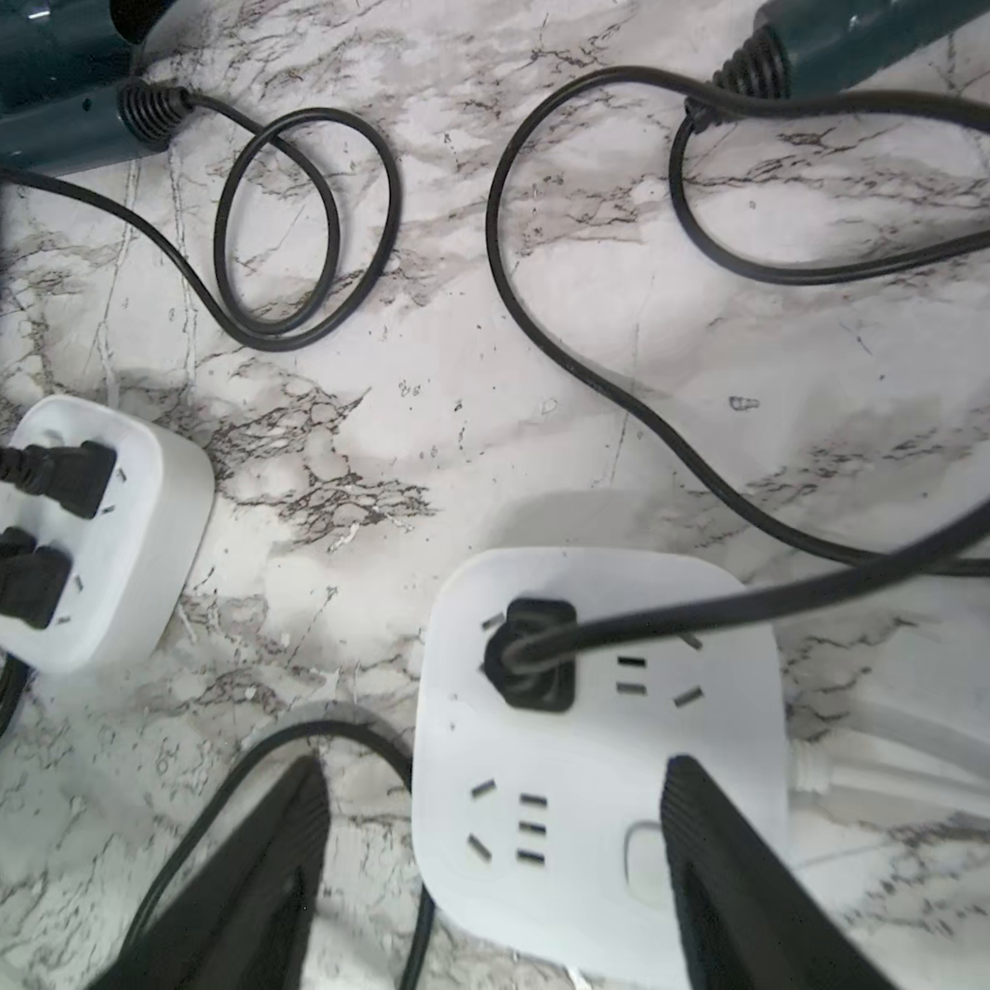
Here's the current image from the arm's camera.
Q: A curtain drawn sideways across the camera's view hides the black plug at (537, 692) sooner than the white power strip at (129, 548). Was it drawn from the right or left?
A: right
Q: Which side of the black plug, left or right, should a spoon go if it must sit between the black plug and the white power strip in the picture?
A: left
